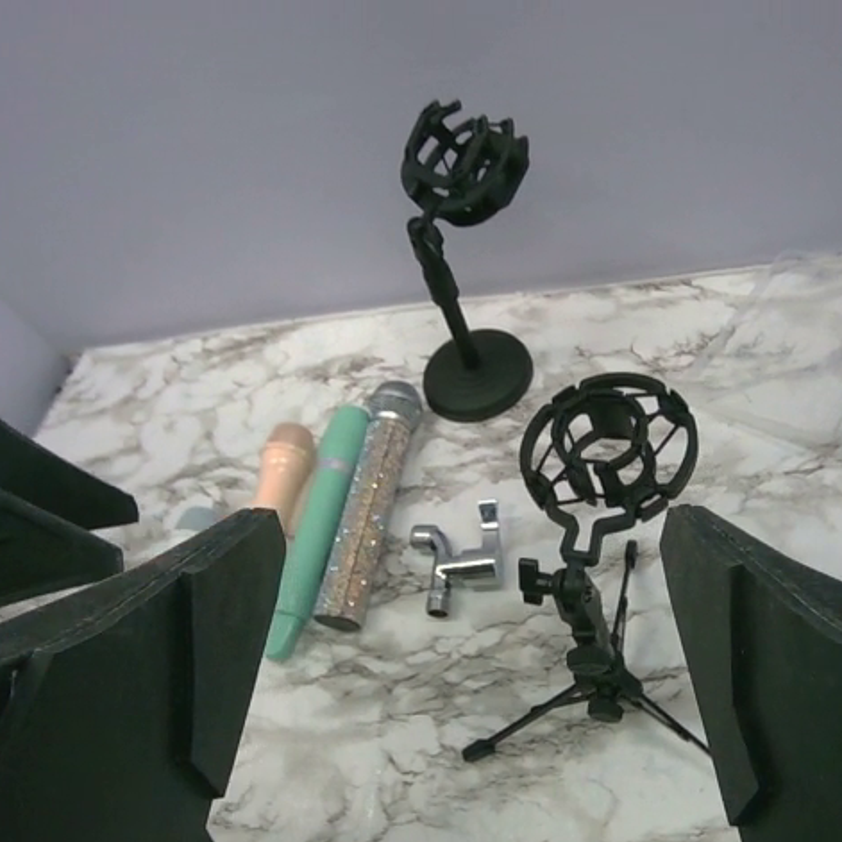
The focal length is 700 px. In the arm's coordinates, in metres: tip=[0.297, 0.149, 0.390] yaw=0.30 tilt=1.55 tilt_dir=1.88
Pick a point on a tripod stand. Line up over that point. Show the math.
Tripod stand: pixel (592, 653)
Going straight down, the gripper lands at: (642, 829)
Gap right in the picture ~ -0.004 m
Gap up in the picture ~ 0.059 m
Picture right, in the arm's axes = (cos(yaw), sin(yaw)) = (cos(0.30), sin(0.30)) = (0.955, 0.296)
Picture up, in the arm's axes = (-sin(yaw), cos(yaw)) = (-0.296, 0.955)
Move = gap right * picture right + gap up * picture up = -0.004 * (0.955, 0.296) + 0.059 * (-0.296, 0.955) = (-0.021, 0.055) m
Target = tip + move = (0.297, 0.149) + (-0.021, 0.055) = (0.276, 0.204) m
Distance to move = sqrt((-0.021)**2 + 0.055**2) = 0.059 m
Lined up before moving (within 0.02 m)? 0.059 >= 0.02, so no
